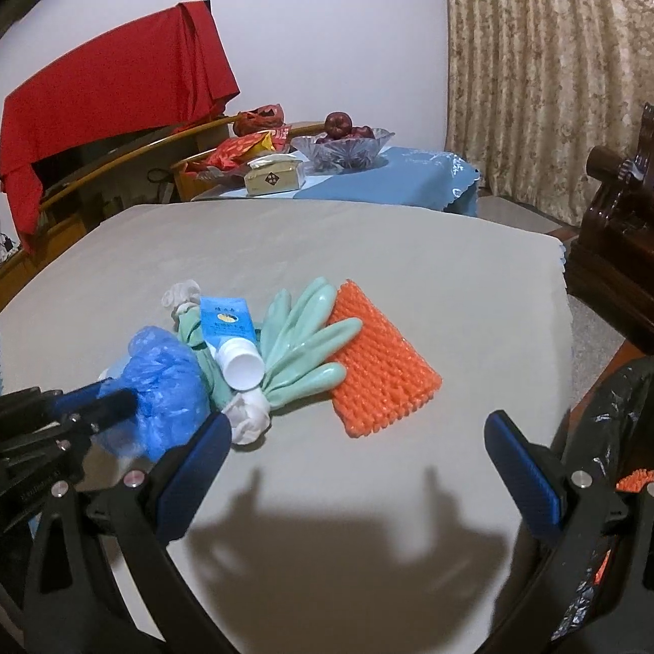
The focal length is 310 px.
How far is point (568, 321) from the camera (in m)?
0.28
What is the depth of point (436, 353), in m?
0.24
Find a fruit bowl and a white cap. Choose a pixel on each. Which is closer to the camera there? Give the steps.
Fruit bowl: at (350, 153), depth ≈ 64.4 cm
White cap: at (238, 357), depth ≈ 17.5 cm
Compare the depths: 17.5 < 64.4
Closer: white cap
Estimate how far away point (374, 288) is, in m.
0.31
